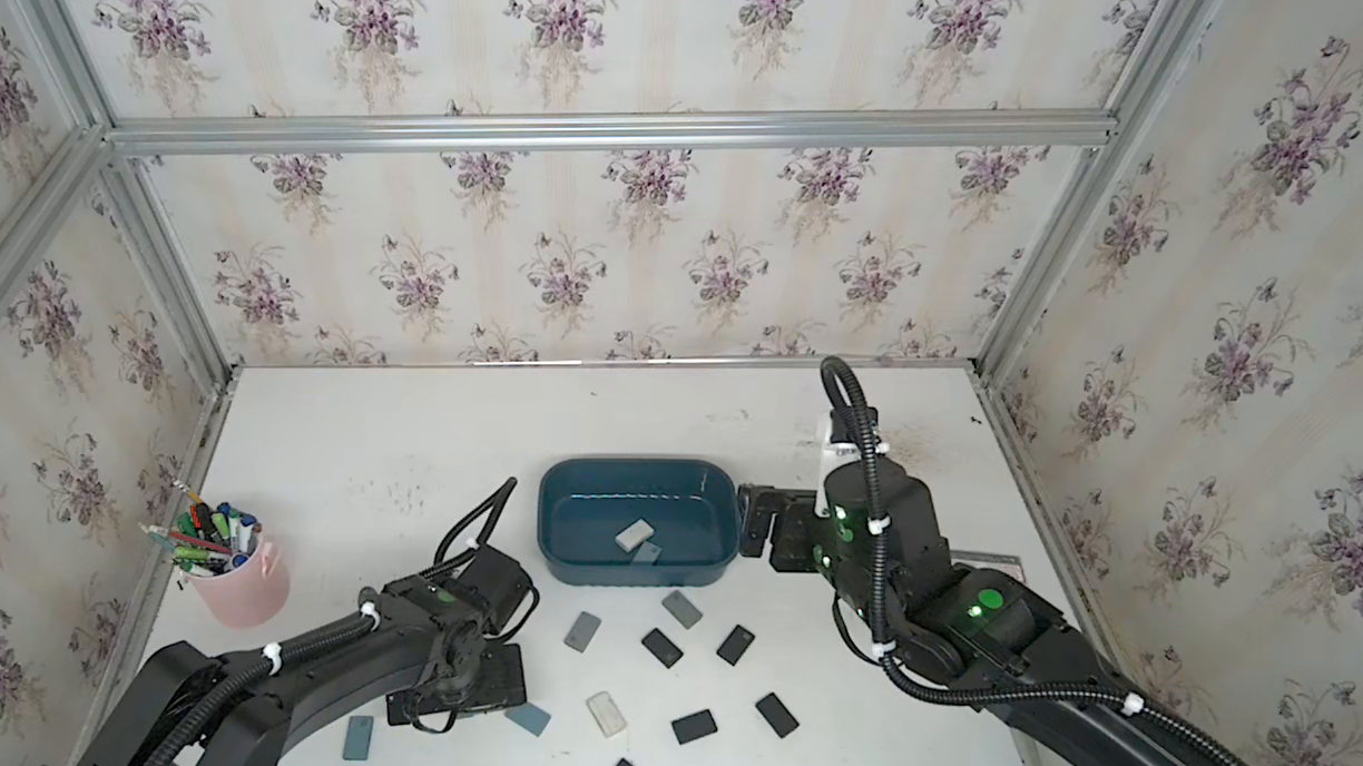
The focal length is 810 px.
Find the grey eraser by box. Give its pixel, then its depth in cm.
(680, 609), 96.4 cm
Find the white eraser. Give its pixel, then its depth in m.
(601, 706), 0.885 m
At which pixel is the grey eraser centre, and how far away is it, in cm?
(582, 628), 94.8 cm
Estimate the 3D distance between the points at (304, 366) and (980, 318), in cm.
101.9
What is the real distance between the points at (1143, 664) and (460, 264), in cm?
99.0
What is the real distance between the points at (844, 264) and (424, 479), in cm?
65.9
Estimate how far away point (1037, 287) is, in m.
1.13
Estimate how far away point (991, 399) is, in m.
1.26
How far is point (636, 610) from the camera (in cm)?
96.7
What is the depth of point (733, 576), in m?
0.99
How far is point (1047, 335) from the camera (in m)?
1.15
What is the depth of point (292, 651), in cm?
51.9
